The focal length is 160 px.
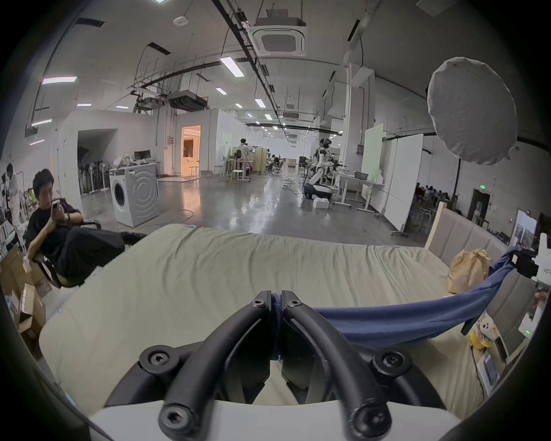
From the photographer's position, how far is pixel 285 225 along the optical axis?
240.9cm

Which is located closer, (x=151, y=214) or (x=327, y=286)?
(x=327, y=286)

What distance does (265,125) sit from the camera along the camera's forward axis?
6.224 m

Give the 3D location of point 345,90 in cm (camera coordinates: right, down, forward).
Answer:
(271.4, -505.4, 463.1)

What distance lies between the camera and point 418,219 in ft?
9.467

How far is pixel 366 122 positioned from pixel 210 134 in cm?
598.4

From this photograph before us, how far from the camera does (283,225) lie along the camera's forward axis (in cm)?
240.3

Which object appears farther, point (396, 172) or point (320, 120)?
point (320, 120)

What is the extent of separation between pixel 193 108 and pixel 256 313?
24.903 ft

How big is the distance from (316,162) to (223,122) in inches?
177.89

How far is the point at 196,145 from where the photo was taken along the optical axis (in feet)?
19.575

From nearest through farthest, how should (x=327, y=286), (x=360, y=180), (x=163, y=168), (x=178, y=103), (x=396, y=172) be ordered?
(x=327, y=286) < (x=396, y=172) < (x=360, y=180) < (x=178, y=103) < (x=163, y=168)

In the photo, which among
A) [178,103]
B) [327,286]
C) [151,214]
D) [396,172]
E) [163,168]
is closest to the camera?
[327,286]

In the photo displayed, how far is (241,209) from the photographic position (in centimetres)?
297.5

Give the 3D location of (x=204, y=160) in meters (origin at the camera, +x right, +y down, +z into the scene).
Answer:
(-2.954, -2.534, 6.098)

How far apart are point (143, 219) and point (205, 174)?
4922 mm

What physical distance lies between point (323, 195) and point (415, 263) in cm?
308.6

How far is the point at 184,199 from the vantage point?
3.351 metres

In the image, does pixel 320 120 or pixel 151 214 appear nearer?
pixel 151 214

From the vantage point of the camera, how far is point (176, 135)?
564.4 cm

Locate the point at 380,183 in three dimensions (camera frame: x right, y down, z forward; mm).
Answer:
(2386, -856, 3166)

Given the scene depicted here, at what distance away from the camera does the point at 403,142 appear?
2.257 m

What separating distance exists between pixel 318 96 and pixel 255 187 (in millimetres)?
4974
